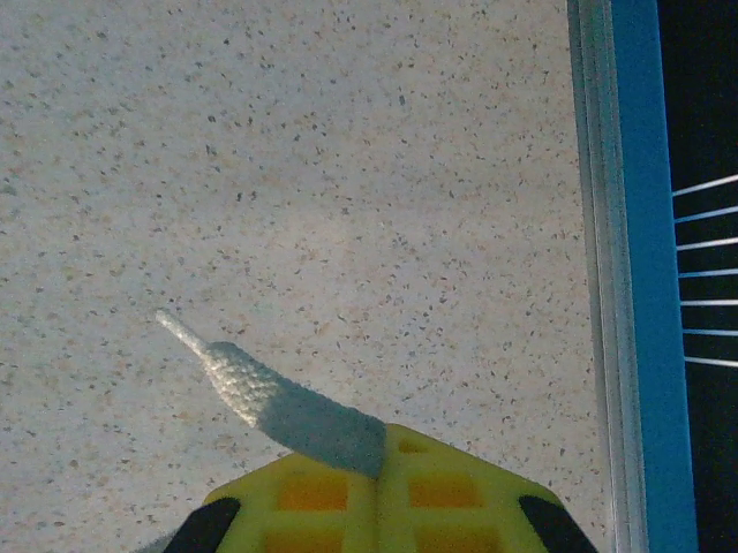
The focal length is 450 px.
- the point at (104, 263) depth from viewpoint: 19.9 cm.
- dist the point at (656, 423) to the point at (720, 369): 5.0 cm.
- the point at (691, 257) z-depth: 29.0 cm.
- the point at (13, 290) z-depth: 18.9 cm.
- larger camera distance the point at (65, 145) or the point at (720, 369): The point at (720, 369).
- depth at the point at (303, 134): 22.7 cm.
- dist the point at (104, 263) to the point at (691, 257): 33.9 cm.
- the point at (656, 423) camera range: 28.8 cm.
